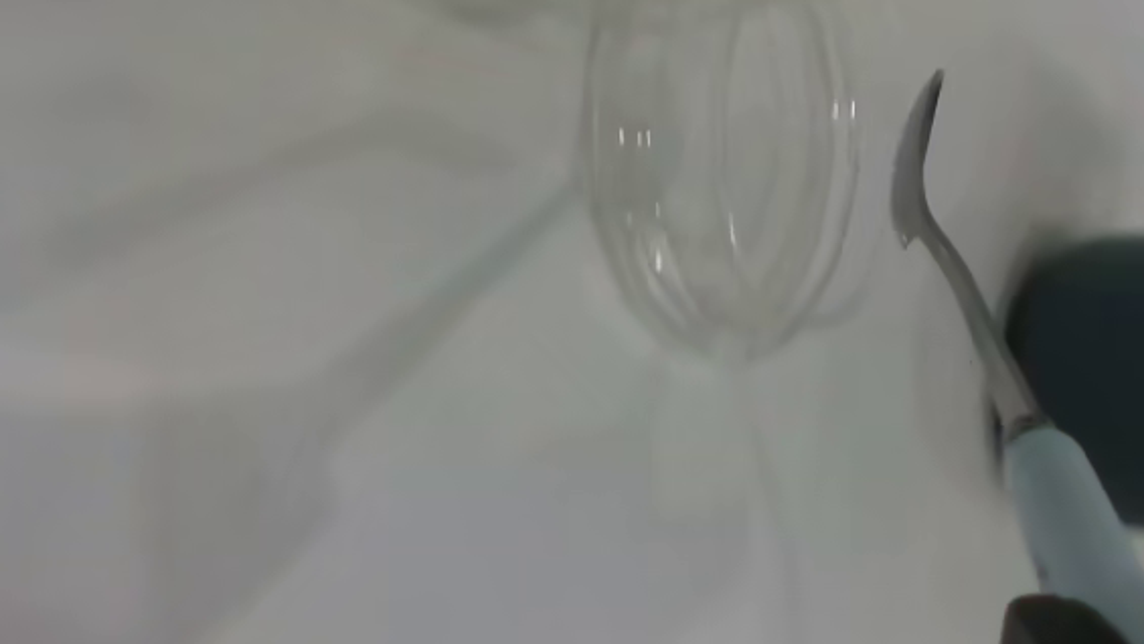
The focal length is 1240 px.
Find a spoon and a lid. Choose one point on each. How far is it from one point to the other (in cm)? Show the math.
Spoon: at (972, 292), depth ≈ 37.8 cm
Lid: at (717, 193), depth ≈ 26.8 cm
Offset in the image plane ≈ 8.3 cm
Depth offset = 37.8 - 26.8 = 11.0 cm
Distance = √(offset in the image plane² + depth offset²) = √(8.3² + 11.0²) = 13.8 cm
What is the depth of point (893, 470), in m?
0.35
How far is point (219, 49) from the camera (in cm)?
17.5
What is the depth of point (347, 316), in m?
0.20
